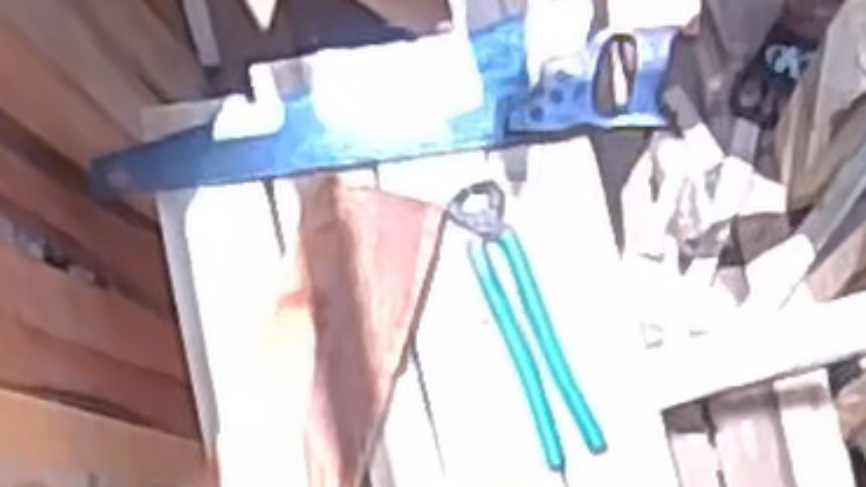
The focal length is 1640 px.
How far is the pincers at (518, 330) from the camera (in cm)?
137.9
